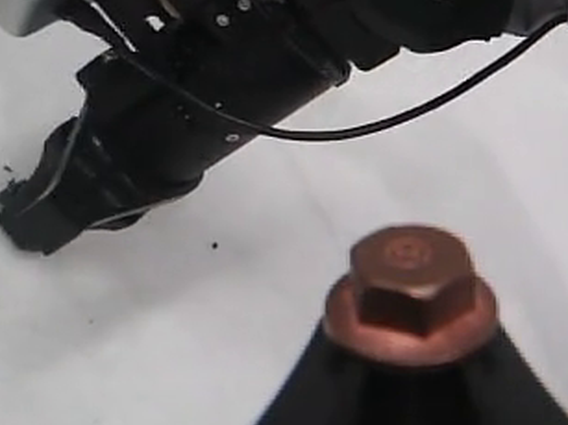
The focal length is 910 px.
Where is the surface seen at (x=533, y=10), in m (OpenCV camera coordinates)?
(0.080, -0.065, 0.283)

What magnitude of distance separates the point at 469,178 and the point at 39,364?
373 millimetres

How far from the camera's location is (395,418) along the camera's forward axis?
0.334ft

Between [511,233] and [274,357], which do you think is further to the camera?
[511,233]

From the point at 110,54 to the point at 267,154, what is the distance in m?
0.209

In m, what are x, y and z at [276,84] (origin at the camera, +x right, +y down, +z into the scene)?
(-0.003, -0.051, 0.360)

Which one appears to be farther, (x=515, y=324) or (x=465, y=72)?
(x=465, y=72)

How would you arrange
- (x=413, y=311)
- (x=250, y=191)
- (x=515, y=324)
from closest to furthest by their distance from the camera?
1. (x=413, y=311)
2. (x=250, y=191)
3. (x=515, y=324)

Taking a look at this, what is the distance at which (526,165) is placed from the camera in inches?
29.79

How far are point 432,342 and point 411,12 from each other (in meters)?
0.229

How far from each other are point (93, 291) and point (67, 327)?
2.5cm

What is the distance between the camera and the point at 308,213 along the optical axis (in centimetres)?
59.2

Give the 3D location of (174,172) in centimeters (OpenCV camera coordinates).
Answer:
(-4.7, -1.8, 40.4)

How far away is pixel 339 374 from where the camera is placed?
98mm

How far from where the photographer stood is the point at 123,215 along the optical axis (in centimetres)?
41.9

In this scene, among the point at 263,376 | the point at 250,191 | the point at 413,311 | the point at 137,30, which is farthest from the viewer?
the point at 250,191

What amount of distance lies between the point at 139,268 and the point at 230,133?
0.146 metres

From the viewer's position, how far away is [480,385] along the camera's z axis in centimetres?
9.5

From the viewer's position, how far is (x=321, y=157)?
0.627 m

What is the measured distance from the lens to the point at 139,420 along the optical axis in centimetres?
46.0

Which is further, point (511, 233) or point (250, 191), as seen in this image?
point (511, 233)

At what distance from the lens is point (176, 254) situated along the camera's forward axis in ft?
1.713

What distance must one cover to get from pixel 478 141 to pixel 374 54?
412 millimetres
